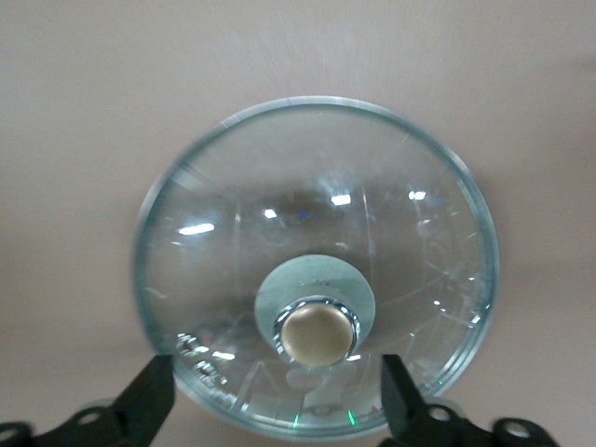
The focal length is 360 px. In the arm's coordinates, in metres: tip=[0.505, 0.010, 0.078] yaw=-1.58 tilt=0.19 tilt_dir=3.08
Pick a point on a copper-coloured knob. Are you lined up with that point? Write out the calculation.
Copper-coloured knob: pixel (318, 336)
Where the gripper would land: (280, 341)
Error right in the image ≈ 0.019 m
Error up in the image ≈ 0.003 m
Image right, in the arm's axes = (cos(yaw), sin(yaw)) = (cos(-1.58), sin(-1.58)) = (-0.009, -1.000)
Image up, in the arm's axes = (-sin(yaw), cos(yaw)) = (1.000, -0.009)
Move = error right × image right + error up × image up = 0.019 × (-0.009, -1.000) + 0.003 × (1.000, -0.009) = (0.003, -0.019) m
New position = tip + move = (0.505, 0.010) + (0.003, -0.019) = (0.508, -0.009) m
Length of the move = √(0.003² + (-0.019)²) = 0.019 m
Lined up (within 0.02 m)? 0.019 < 0.02, so yes
